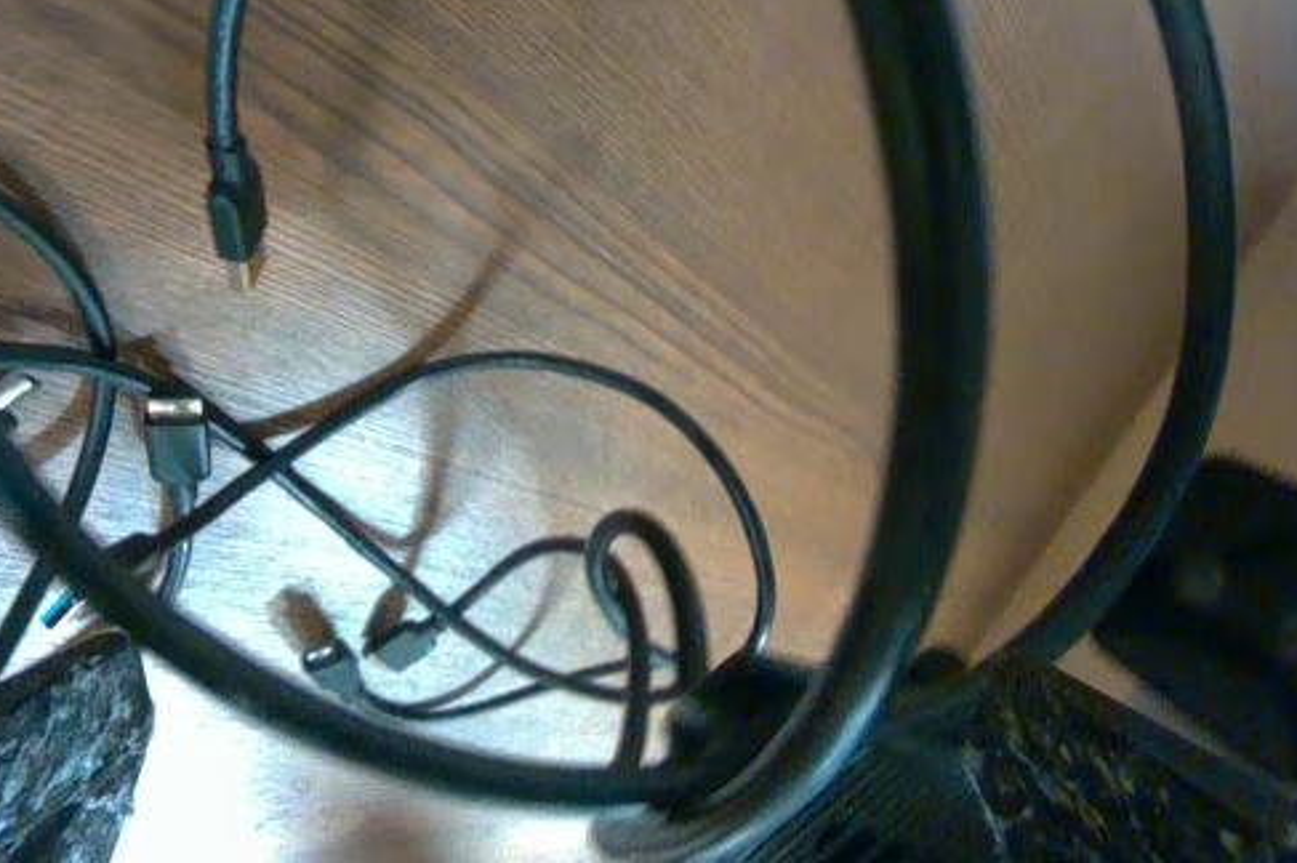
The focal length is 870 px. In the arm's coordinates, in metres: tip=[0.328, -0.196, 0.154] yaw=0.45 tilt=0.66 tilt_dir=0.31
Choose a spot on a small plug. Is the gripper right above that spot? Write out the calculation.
Small plug: pixel (238, 209)
Spot straight below the gripper: (155, 235)
Error right in the picture ≈ 0.020 m
Error up in the picture ≈ 0.004 m
Picture right, in the arm's axes = (cos(yaw), sin(yaw)) = (cos(0.45), sin(0.45)) = (0.900, 0.435)
Picture up, in the arm's axes = (-sin(yaw), cos(yaw)) = (-0.435, 0.900)
Move = error right * picture right + error up * picture up = 0.020 * (0.900, 0.435) + 0.004 * (-0.435, 0.900) = (0.016, 0.012) m
New position = tip + move = (0.328, -0.196) + (0.016, 0.012) = (0.344, -0.184) m
Distance to move = sqrt(0.016^2 + 0.012^2) = 0.02000 m
Lined up (within 0.02 m)? 0.02000 >= 0.02, so no
